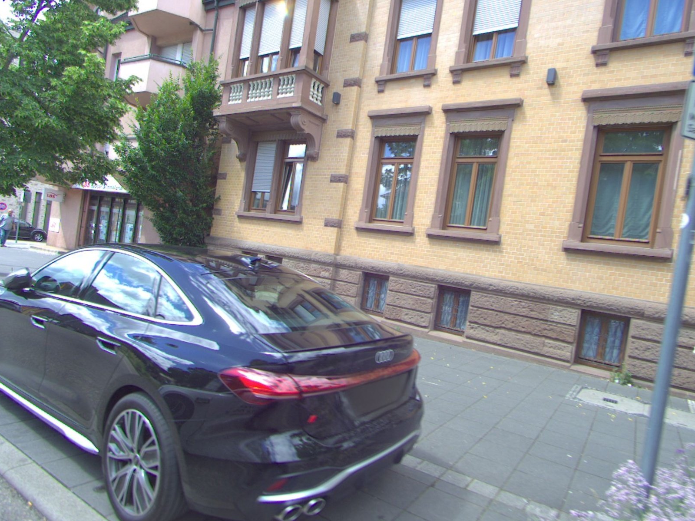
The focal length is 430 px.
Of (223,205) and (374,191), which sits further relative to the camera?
(223,205)

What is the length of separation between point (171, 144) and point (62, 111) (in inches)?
268

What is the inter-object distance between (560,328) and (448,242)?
271cm

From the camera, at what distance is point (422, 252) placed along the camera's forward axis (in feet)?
30.6

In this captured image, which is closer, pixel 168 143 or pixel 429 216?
pixel 429 216

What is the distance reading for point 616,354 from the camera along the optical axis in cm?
713

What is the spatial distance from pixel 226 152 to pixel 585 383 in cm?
1140

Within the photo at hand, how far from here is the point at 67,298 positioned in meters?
3.06

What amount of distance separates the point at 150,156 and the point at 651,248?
12.8 m

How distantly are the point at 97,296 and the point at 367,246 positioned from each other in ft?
24.4

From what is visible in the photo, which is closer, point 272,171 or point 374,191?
point 374,191

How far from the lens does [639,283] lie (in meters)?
6.86

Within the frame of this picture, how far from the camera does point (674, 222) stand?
6634mm

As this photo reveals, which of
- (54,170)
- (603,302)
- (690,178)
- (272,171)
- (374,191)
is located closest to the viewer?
(690,178)

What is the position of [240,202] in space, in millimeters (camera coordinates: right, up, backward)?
(-3157, 1660, -12923)

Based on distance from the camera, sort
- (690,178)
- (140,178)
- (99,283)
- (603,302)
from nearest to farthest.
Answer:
(690,178)
(99,283)
(603,302)
(140,178)

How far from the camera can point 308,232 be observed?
11184 mm

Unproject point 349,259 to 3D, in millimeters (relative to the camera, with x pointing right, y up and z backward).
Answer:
(68, 19, -10370)

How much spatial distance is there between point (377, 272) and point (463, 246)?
211 cm

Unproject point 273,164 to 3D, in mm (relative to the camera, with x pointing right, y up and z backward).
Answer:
(-2067, 2600, -12252)

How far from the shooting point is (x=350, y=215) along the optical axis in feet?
34.6

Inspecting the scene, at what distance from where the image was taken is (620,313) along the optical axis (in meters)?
6.91

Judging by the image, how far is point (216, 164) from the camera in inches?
619
